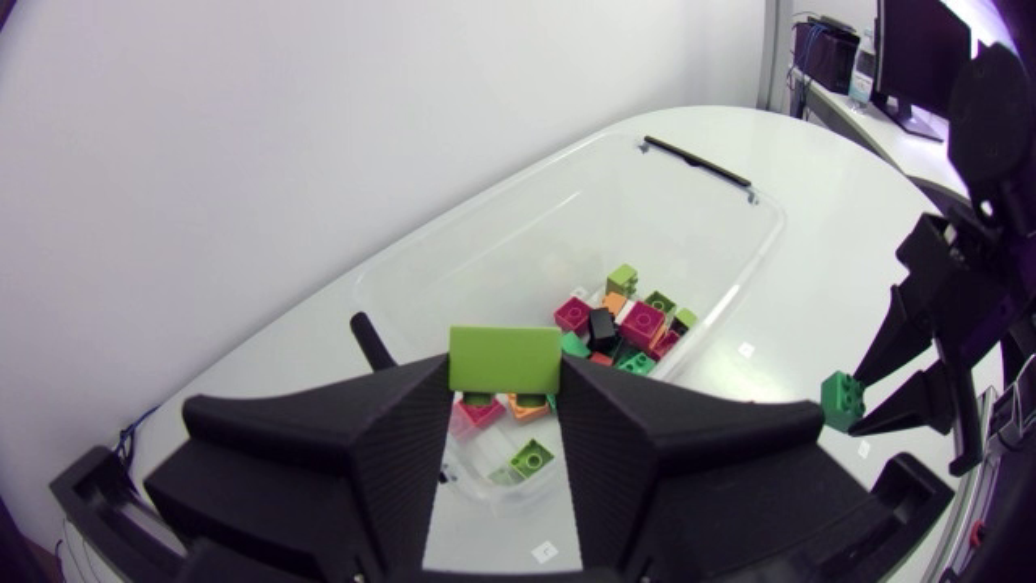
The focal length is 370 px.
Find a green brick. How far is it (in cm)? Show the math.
Location: (505, 358)
Endpoints: (504, 393), (505, 328)
Span in the image = √((505 - 504)² + (393 - 328)²) = 65 px
Actual span ≈ 1.9 cm
Depth = focal length · actual span / span in the image = 370 · 1.9 / 65 = 10.8 cm
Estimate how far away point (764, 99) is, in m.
0.683
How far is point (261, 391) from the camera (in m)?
0.396
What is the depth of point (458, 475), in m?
0.144
